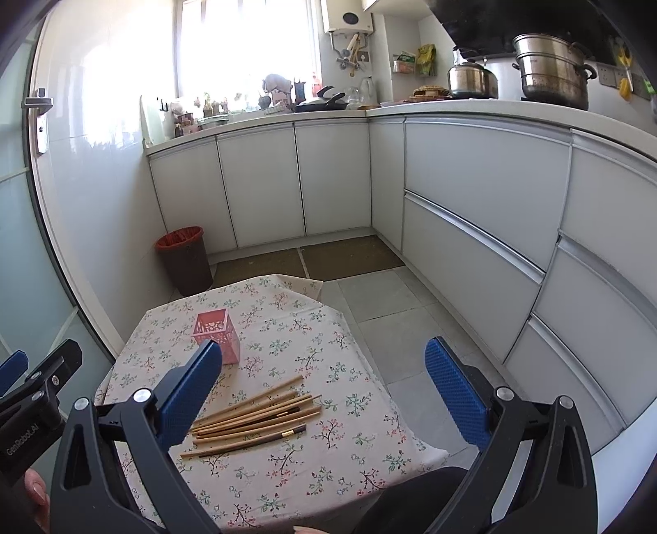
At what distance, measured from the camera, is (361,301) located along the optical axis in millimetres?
1060

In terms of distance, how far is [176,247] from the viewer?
101.3 centimetres

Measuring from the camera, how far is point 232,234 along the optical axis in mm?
1354

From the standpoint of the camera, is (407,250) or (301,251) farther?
(301,251)

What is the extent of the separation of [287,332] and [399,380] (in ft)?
1.309

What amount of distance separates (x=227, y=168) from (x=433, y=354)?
1.314 m

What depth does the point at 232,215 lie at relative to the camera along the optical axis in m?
1.294

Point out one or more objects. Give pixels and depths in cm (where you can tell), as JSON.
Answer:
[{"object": "holder", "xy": [215, 329]}, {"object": "chopsticks", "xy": [254, 415], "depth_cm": 38.6}]

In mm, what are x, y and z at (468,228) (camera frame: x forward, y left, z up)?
(680, -444, 132)

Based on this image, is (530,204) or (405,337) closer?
(530,204)

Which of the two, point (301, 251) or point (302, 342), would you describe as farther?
point (301, 251)

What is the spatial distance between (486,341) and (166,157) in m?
1.612

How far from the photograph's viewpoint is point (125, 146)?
0.768 meters

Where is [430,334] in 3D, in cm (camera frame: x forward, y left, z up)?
(85.3, -39.1, -23.2)

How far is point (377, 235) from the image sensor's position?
5.084 ft

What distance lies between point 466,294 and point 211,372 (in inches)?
33.03

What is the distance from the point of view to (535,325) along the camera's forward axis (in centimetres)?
45.3

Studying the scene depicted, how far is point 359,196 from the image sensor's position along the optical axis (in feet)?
4.605
